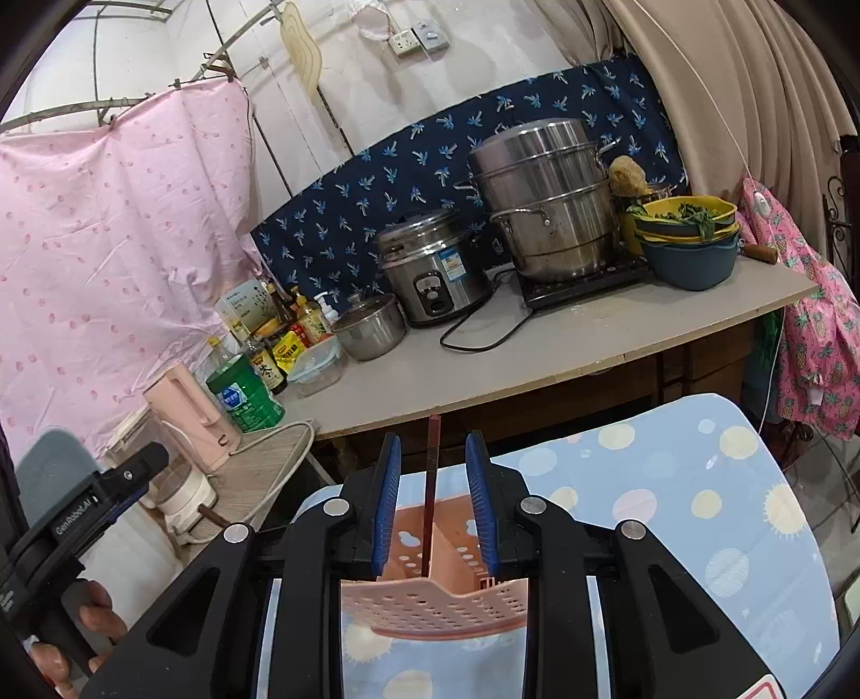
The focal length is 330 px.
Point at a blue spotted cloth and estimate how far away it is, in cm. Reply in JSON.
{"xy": [317, 243], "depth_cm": 106.4}
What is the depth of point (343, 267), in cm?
111.7
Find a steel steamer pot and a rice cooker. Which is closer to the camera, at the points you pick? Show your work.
Steel steamer pot: pixel (542, 180), depth ≈ 52.6 cm
Rice cooker: pixel (428, 261), depth ≈ 74.6 cm
Depths: 52.6 < 74.6
Closer to the camera: steel steamer pot
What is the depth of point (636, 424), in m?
0.363
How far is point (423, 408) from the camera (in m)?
0.555
